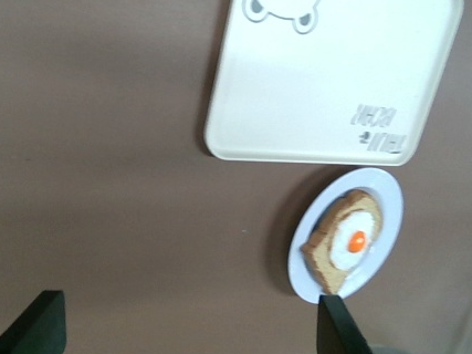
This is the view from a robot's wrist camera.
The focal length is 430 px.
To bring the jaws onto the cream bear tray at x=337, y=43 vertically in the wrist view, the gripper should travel 6.5 inches up.
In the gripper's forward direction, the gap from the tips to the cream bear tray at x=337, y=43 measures 15.0 inches.
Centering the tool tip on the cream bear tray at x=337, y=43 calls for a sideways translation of 6.2 inches to the right.
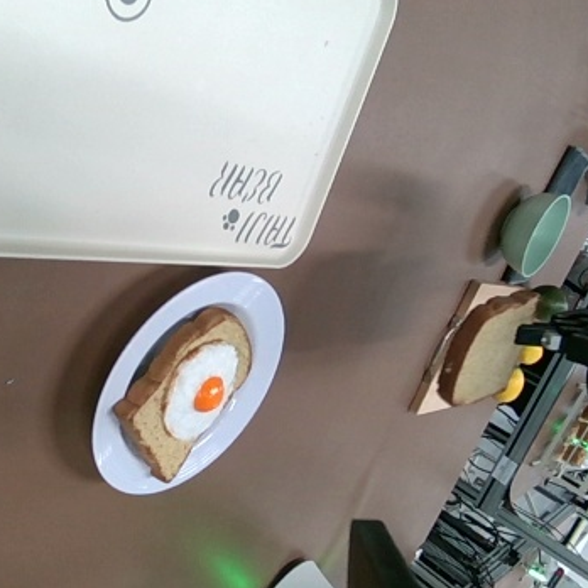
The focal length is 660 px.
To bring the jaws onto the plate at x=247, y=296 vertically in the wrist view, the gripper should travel 1.3 inches up.
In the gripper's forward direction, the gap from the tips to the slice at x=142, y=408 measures 13.5 inches.
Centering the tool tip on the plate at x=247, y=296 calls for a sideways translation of 2.1 inches to the right.
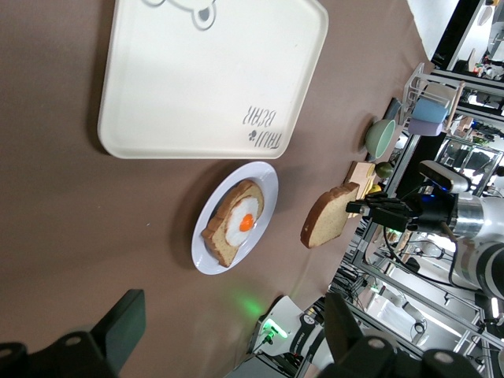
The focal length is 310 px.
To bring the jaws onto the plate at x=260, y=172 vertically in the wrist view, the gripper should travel 2.5 inches up.
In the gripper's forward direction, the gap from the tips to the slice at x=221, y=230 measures 12.5 inches.
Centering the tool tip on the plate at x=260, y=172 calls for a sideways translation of 0.8 inches to the right.
